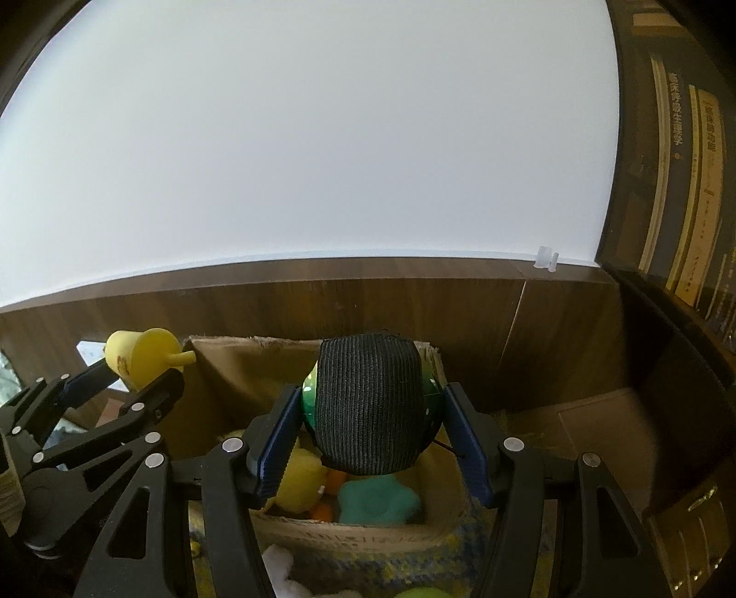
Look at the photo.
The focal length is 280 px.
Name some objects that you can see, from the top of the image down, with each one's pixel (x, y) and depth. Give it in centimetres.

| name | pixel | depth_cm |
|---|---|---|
| cardboard box | [232, 382] | 26.1 |
| orange toy | [335, 479] | 25.8 |
| yellow plush toy | [303, 482] | 22.2 |
| teal flower-shaped toy | [382, 501] | 23.3 |
| orange toy | [322, 511] | 22.9 |

